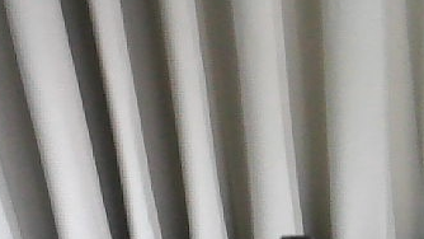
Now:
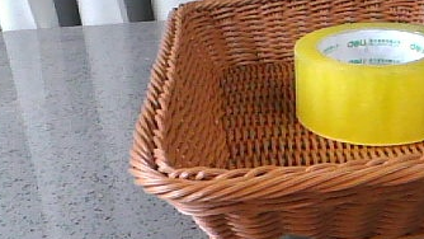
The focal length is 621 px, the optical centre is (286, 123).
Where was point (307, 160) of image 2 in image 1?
out of view
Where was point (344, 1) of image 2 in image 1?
out of view
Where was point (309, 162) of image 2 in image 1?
out of view
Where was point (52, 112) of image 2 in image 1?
out of view
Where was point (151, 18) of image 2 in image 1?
out of view
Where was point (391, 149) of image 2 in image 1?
out of view
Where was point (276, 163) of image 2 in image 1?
out of view
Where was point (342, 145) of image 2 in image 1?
out of view
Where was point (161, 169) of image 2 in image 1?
out of view
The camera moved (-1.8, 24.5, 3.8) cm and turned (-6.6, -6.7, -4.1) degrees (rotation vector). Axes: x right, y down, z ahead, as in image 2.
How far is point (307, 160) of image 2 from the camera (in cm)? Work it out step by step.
Same point in image 1: out of view, so can't triangulate
Depth by eye ≈ 39.5 cm
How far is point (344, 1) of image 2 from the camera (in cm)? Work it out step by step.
Same point in image 1: out of view, so can't triangulate
Depth by eye ≈ 54.8 cm
